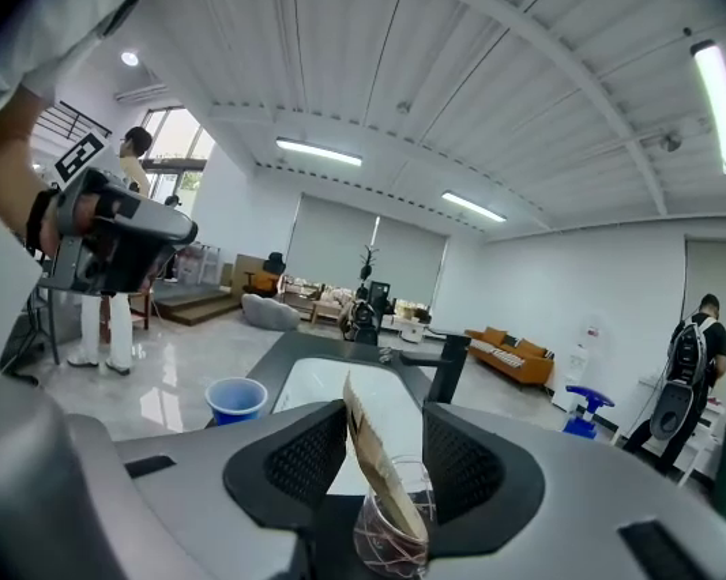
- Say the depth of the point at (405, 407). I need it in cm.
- 42.4 centimetres
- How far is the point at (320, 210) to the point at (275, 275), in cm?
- 169.2 centimetres
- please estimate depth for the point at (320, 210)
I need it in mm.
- 4274 millimetres
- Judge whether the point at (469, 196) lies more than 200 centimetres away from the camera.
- yes
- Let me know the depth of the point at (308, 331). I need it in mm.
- 3350 millimetres
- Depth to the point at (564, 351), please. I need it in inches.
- 86.5 inches
